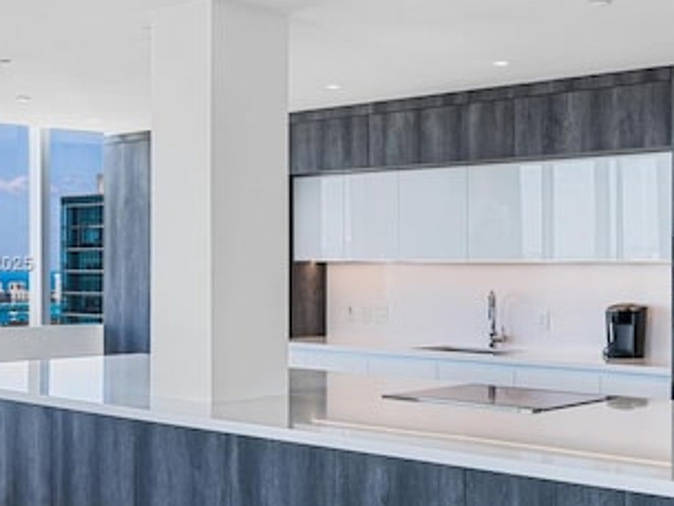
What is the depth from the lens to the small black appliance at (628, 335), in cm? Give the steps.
Edge pixels: (626, 303), (626, 360)
True span across the line of sight ≈ 30.7 cm
Span in the image = 360 - 303 = 57 px
Focal length ≈ 1150 px
Depth = focal length · true span / span in the image = 1150 · 30.7 / 57 = 619.4 cm
